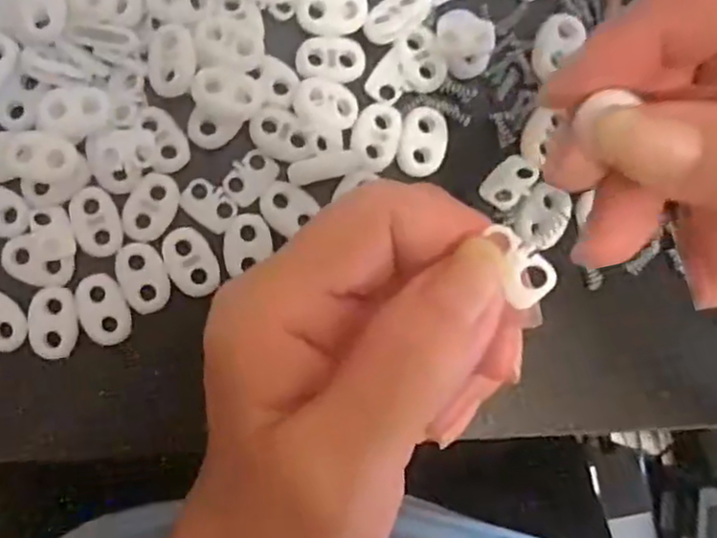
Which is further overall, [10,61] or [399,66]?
[399,66]

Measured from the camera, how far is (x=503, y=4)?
23.3 cm

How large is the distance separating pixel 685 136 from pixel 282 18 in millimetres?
122

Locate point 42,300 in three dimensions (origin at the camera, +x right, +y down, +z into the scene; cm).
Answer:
(-9.8, 1.0, 19.0)

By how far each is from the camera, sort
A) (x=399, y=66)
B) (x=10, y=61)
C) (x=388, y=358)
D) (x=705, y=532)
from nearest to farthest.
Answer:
(x=388, y=358)
(x=10, y=61)
(x=399, y=66)
(x=705, y=532)

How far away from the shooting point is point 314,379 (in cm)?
14.4

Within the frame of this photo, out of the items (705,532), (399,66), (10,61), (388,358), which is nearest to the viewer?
(388,358)

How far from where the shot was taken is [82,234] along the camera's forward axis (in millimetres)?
193

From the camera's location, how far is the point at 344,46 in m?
0.215

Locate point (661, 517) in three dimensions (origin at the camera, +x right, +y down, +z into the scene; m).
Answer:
(0.266, 0.225, 0.677)

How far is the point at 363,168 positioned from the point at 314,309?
8.2cm

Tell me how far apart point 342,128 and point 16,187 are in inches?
4.15

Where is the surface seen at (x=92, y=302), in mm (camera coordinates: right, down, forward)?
(-83, 11, 194)

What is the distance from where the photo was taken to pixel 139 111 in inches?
7.76

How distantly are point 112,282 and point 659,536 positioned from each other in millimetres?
641

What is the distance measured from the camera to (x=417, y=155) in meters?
0.220

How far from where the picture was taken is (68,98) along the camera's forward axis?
186 mm

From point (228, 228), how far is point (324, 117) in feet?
0.154

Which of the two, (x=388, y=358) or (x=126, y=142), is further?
(x=126, y=142)

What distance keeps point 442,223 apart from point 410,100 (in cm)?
8.3

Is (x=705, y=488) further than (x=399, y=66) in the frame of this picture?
Yes

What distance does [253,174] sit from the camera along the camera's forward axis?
21.1cm

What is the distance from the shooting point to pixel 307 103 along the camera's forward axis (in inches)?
8.13
